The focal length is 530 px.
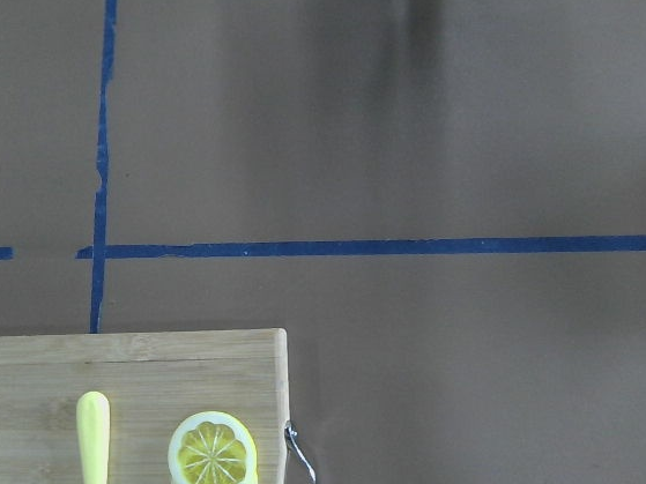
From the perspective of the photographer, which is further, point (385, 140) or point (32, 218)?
point (32, 218)

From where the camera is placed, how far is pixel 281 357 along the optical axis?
0.353m

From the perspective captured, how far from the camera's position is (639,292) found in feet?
1.097

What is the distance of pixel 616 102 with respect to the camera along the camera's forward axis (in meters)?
0.349

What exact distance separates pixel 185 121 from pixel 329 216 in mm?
131

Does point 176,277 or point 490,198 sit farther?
point 176,277

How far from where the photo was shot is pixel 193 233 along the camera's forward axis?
388 millimetres

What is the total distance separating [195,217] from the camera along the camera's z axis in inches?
15.30

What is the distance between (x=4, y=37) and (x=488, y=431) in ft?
1.546

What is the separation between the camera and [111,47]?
415 millimetres

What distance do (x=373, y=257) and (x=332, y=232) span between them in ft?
0.110

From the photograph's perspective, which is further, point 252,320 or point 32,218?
point 32,218

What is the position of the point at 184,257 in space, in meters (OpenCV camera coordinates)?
(-0.100, 0.011, 0.387)

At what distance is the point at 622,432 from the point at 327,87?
0.976 feet

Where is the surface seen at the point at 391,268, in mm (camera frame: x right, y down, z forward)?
(46, 18, 362)

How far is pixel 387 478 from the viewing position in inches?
13.66

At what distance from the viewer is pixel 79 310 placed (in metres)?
0.396

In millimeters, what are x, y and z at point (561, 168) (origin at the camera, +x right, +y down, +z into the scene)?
(156, -48, 350)

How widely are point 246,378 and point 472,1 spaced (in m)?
0.300

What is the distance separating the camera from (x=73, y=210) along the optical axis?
40.6cm

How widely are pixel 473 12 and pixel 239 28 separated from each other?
168mm
